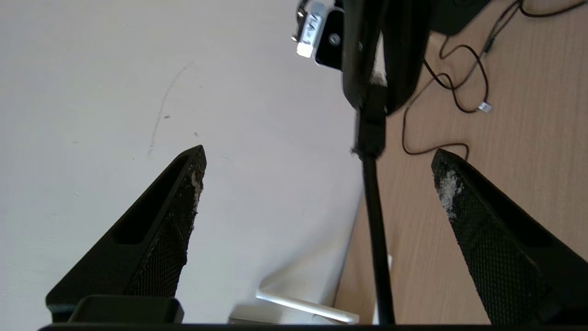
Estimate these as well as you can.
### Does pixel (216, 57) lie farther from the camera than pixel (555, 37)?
yes

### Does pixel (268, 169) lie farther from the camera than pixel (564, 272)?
yes

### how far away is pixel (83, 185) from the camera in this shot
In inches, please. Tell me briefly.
About 15in.

